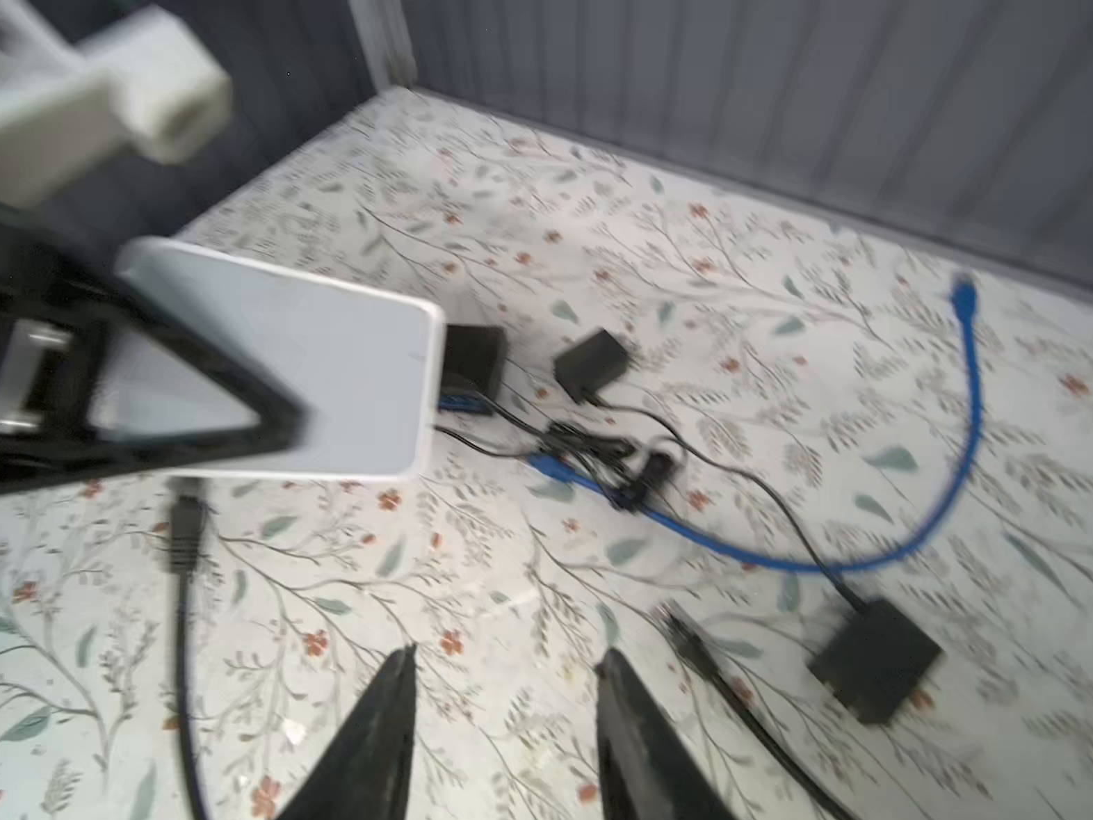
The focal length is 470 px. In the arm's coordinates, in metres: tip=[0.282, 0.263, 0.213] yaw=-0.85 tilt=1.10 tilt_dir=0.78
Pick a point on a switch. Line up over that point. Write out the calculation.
Switch: at (297, 377)
Going straight down, the gripper lands at: (544, 738)
Gap right in the picture ≈ -0.074 m
Gap up in the picture ≈ 0.093 m
Picture right, in the arm's axes = (cos(yaw), sin(yaw)) = (cos(-0.85), sin(-0.85)) = (0.660, -0.751)
Picture up, in the arm's axes = (-sin(yaw), cos(yaw)) = (0.751, 0.660)
Move = gap right * picture right + gap up * picture up = -0.074 * (0.660, -0.751) + 0.093 * (0.751, 0.660) = (0.021, 0.117) m
Goal = tip + move = (0.282, 0.263) + (0.021, 0.117) = (0.303, 0.380) m
Length of the move = sqrt(0.021^2 + 0.117^2) = 0.119 m
Lined up before moving (within 0.02 m)? 0.119 >= 0.02, so no
